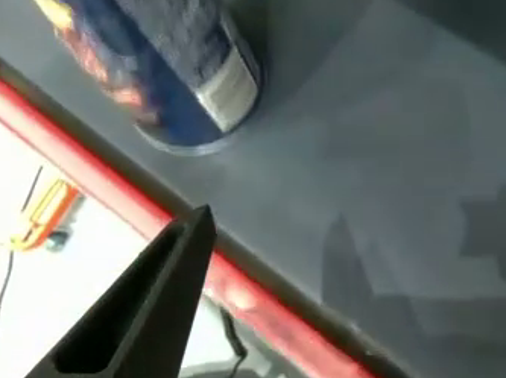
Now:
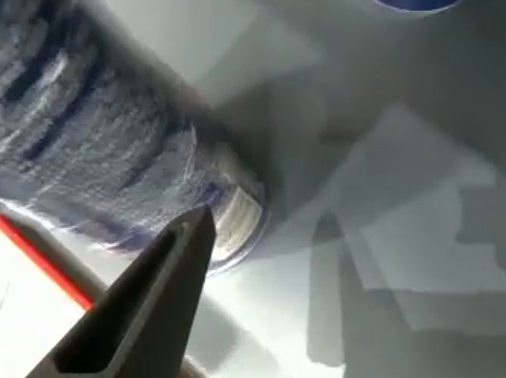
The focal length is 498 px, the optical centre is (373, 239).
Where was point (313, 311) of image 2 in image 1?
[303, 169]
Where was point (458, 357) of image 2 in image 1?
[429, 200]
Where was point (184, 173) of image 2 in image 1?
[192, 3]
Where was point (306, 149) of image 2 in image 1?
[294, 39]
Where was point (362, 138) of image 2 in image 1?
[343, 29]
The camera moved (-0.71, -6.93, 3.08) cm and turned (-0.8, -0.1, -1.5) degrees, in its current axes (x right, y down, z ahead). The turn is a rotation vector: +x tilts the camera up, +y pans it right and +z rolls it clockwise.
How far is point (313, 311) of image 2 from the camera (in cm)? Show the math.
Same point in image 1: (303, 169)
Lens distortion: small
Without the rotation = (303, 169) rotated by (0.8, 0.1, 1.5) degrees = (306, 160)
Disparity in y = 160 - 311 = -151 px
Pixels from centre = 160 - 239 = -79 px
Depth = (focal length × move down - pixels from centre × move ahead) / disparity = (498 × (-6.93) - (-79) × 3.08) / (-151) = (-3451.14 - (-243.32)) / (-151) = -3207.82 / (-151) = 21.2 cm
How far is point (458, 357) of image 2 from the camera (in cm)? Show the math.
Same point in image 1: (429, 200)
Lens distortion: small
Without the rotation = (429, 200) rotated by (0.8, 0.1, 1.5) degrees = (431, 194)
Disparity in y = 194 - 357 = -163 px
Pixels from centre = 194 - 239 = -45 px
Depth = (focal length × move down - pixels from centre × move ahead) / disparity = (498 × (-6.93) - (-45) × 3.08) / (-163) = (-3451.14 - (-138.6)) / (-163) = -3312.54 / (-163) = 20.3 cm
